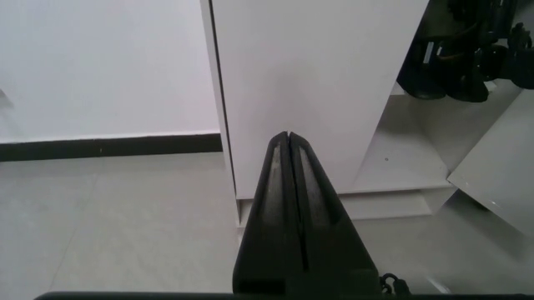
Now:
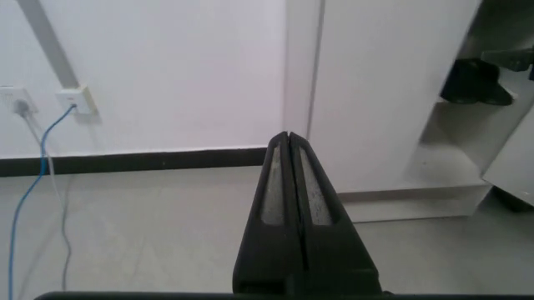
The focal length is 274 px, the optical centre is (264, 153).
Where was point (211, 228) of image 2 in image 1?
[143, 228]
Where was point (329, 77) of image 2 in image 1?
[232, 69]
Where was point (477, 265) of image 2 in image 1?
[433, 274]
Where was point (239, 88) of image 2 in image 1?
[169, 68]
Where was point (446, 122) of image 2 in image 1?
[420, 108]
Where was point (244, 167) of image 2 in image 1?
[190, 155]
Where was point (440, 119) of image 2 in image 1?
[413, 104]
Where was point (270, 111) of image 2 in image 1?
[211, 94]
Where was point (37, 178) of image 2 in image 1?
out of view
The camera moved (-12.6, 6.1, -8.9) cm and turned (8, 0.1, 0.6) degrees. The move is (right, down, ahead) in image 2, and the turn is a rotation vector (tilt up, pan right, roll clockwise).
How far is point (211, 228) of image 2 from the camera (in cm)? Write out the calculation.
In image 1: (143, 228)
Lens distortion: small
With the camera's turn undone = (143, 228) rotated by (-8, -0.1, -0.6) degrees = (137, 272)
Shift in x = 137 - 211 = -74 px
Pixels from centre = 137 - 264 = -127 px
Depth = (focal length * move right - pixels from centre * move ahead) / shift = (274 * (-12.6) - (-127) * (-8.9)) / (-74) = (-3452.4 - 1130.3) / (-74) = -4582.7 / (-74) = 61.9 cm
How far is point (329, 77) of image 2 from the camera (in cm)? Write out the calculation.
In image 1: (232, 69)
Lens distortion: small
With the camera's turn undone = (232, 69) rotated by (-8, -0.1, -0.6) degrees = (232, 110)
Shift in x = 232 - 329 = -97 px
Pixels from centre = 232 - 264 = -32 px
Depth = (focal length * move right - pixels from centre * move ahead) / shift = (274 * (-12.6) - (-32) * (-8.9)) / (-97) = (-3452.4 - 284.8) / (-97) = -3737.2 / (-97) = 38.5 cm
